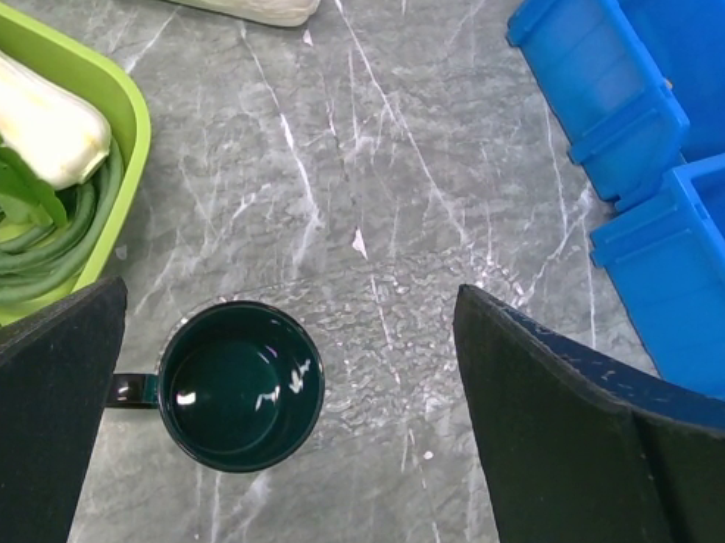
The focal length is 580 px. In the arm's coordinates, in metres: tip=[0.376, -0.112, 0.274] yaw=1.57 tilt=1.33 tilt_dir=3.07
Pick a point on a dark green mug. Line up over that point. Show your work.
Dark green mug: at (236, 389)
Where the gripper would land: (199, 414)
Offset right in the image ≈ 0.022 m
Offset up in the image ≈ 0.017 m
Image right, in the arm's axes = (cos(yaw), sin(yaw)) = (cos(1.57), sin(1.57)) = (0.001, 1.000)
Image up, in the arm's axes = (-sin(yaw), cos(yaw)) = (-1.000, 0.001)
Move = offset right · image right + offset up · image up = 0.022 · (0.001, 1.000) + 0.017 · (-1.000, 0.001) = (-0.017, 0.022) m
Target = tip + move = (0.376, -0.112) + (-0.017, 0.022) = (0.359, -0.090) m
Distance to move = √((-0.017)² + 0.022²) = 0.028 m
Lined up to begin with (within 0.02 m)? 0.028 ≥ 0.02, so no
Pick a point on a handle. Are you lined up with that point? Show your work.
Handle: at (131, 392)
Where the gripper would land: (199, 414)
Offset right in the image ≈ -0.041 m
Offset up in the image ≈ 0.002 m
Image right, in the arm's axes = (cos(yaw), sin(yaw)) = (cos(1.57), sin(1.57)) = (0.001, 1.000)
Image up, in the arm's axes = (-sin(yaw), cos(yaw)) = (-1.000, 0.001)
Move = offset right · image right + offset up · image up = -0.041 · (0.001, 1.000) + 0.002 · (-1.000, 0.001) = (-0.002, -0.041) m
Target = tip + move = (0.376, -0.112) + (-0.002, -0.041) = (0.374, -0.153) m
Distance to move = √((-0.002)² + (-0.041)²) = 0.041 m
Lined up (within 0.02 m)? 0.041 ≥ 0.02, so no
